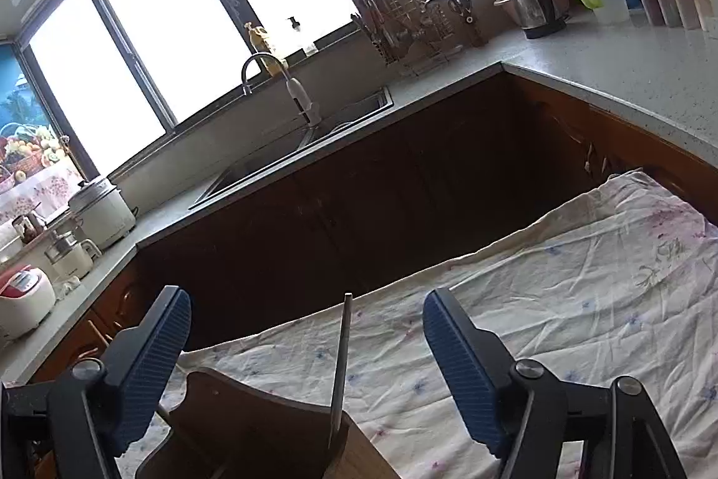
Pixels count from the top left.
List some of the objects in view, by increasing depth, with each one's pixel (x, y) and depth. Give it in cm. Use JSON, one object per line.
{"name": "chrome faucet", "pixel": [309, 109], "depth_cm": 151.0}
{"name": "metal kitchen sink", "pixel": [268, 155], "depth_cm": 157.5}
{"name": "yellow sauce bottle", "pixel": [258, 36], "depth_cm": 157.5}
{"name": "white rice cooker", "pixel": [99, 208], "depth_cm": 161.7}

